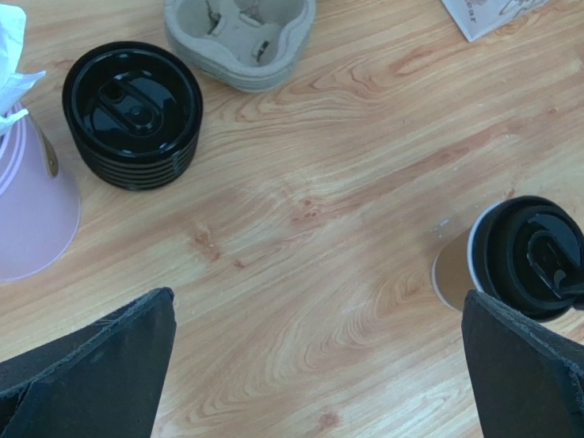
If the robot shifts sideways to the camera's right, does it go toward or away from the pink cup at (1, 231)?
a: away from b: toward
a
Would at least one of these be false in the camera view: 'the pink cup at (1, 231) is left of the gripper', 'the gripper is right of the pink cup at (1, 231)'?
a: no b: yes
a
